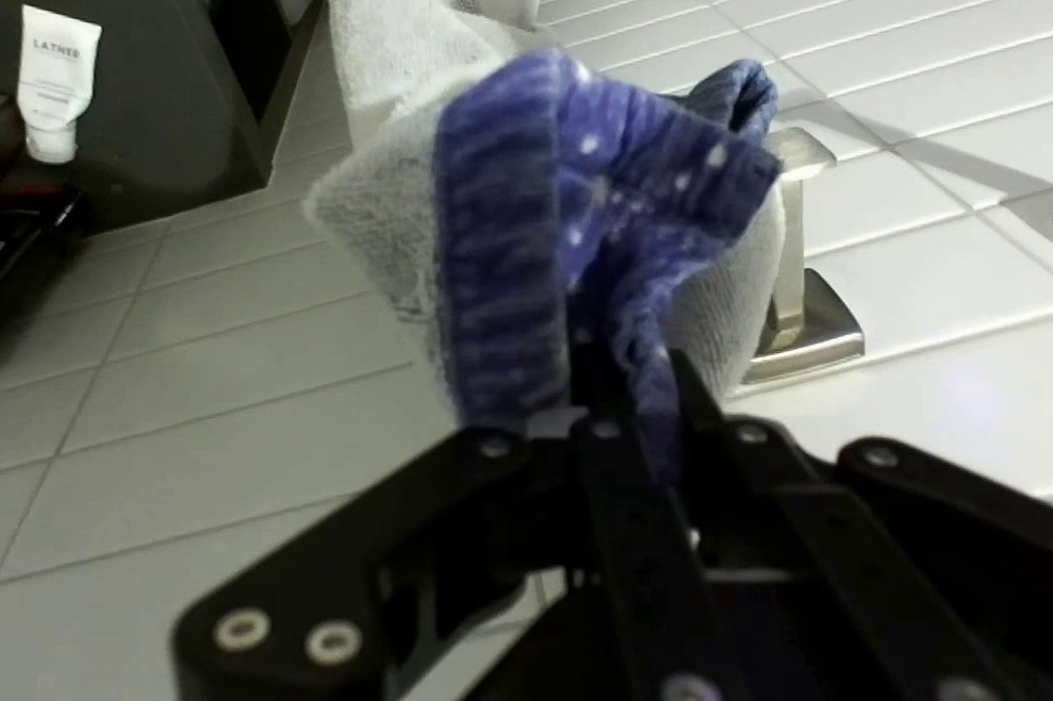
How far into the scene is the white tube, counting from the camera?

52.2cm

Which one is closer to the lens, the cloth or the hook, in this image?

the cloth

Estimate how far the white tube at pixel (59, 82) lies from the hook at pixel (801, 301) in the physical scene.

49.1cm

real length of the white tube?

9.9cm

